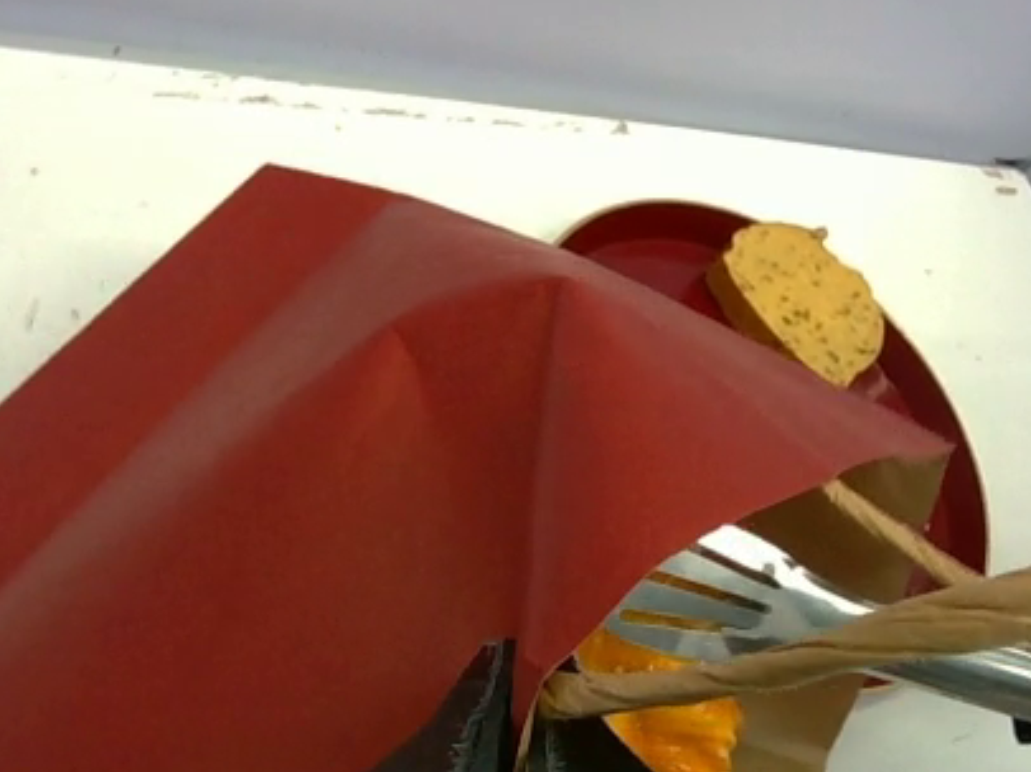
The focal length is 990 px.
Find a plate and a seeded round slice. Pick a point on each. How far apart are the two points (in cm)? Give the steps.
Plate: pixel (661, 242), depth ≈ 59.2 cm
Seeded round slice: pixel (778, 285), depth ≈ 57.8 cm
Offset across the image ≈ 7.3 cm
Depth offset = 59.2 − 57.8 = 1.4 cm
Straight-line distance = √(offset across the image² + depth offset²) = √(7.3² + 1.4²) = 7.4 cm
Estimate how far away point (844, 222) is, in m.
0.706
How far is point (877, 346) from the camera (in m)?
0.592
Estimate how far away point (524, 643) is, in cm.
12.8
